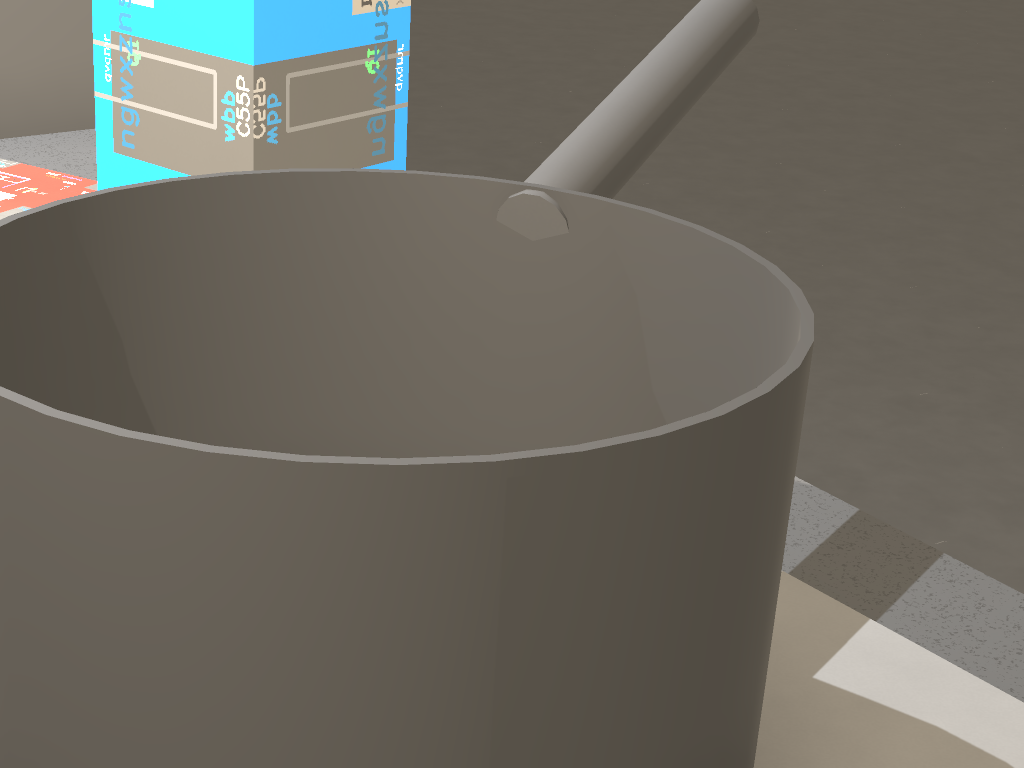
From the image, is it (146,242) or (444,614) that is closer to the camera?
(444,614)

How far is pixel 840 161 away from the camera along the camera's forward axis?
3.75 meters

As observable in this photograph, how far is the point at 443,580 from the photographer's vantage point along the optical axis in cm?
35.6

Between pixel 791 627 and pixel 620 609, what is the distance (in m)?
0.17

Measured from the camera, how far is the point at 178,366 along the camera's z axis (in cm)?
52.6

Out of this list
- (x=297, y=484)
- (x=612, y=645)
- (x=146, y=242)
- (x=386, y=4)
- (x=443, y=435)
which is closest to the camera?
(x=297, y=484)

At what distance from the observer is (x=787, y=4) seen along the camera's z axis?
17.509ft

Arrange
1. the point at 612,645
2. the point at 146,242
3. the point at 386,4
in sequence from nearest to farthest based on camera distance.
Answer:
the point at 612,645
the point at 146,242
the point at 386,4

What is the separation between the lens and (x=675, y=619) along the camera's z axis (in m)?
0.39

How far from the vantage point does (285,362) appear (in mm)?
541

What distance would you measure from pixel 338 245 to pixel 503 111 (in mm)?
3503

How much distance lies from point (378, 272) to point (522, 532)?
0.634 feet

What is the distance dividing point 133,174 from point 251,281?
0.320 feet

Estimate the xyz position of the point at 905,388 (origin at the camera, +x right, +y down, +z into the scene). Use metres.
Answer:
(0.534, 0.006, 2.617)

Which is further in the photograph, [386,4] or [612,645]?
[386,4]

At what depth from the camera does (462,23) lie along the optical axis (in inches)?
191.11

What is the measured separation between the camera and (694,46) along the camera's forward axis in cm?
61.1

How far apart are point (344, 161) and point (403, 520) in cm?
26.9

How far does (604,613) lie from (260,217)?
0.642 feet

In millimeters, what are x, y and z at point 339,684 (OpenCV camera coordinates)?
(-32, 56, 362)

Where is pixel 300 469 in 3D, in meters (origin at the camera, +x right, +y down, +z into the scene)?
(-0.038, 0.015, 0.344)

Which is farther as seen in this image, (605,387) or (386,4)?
(386,4)

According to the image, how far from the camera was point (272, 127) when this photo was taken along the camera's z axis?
571 millimetres
